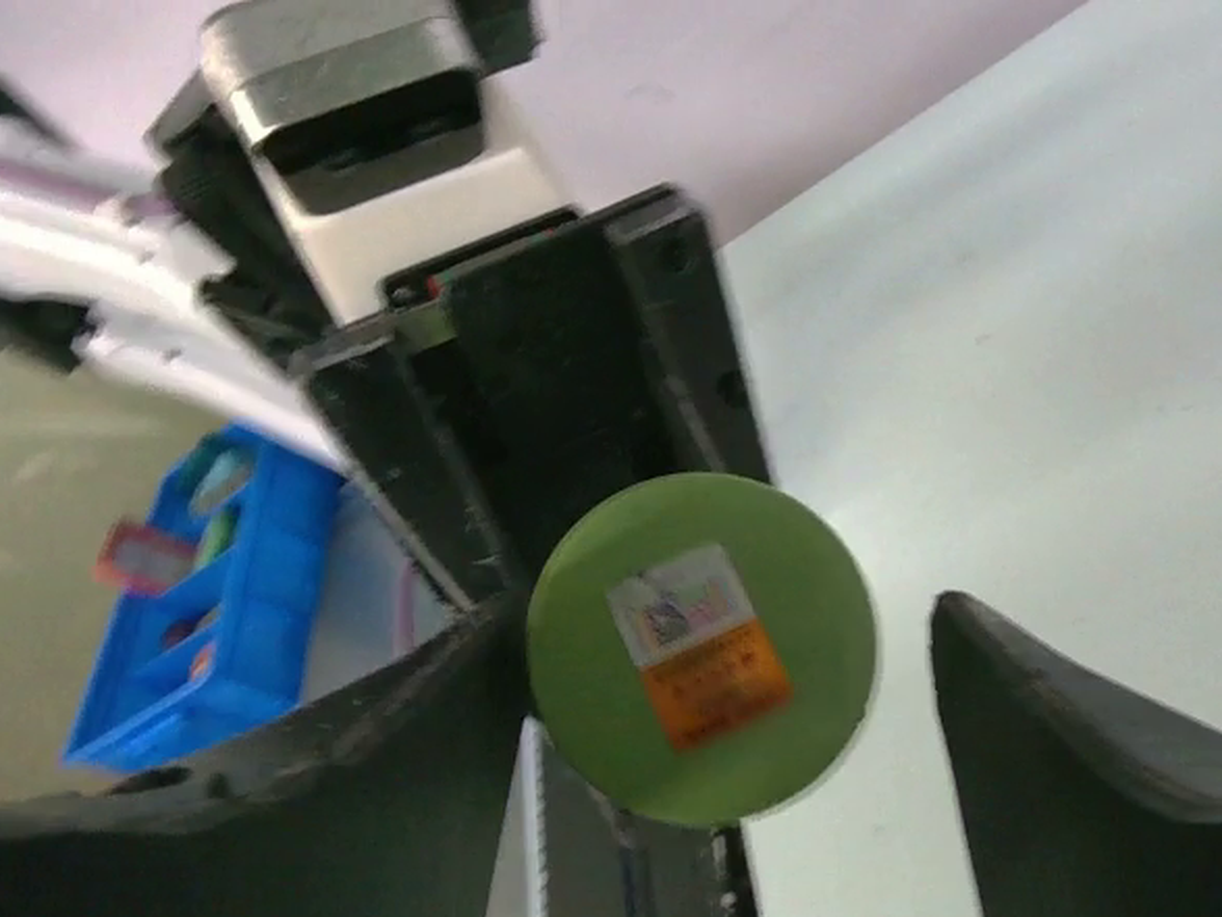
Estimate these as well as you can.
Prompt: The orange label at (718, 685) width in cm?
Response: The orange label at (718, 685): about 1.8 cm.

Prompt: So how far is the blue bin at (154, 712) from the orange label at (718, 685) in cm?
Response: approx 74.4 cm

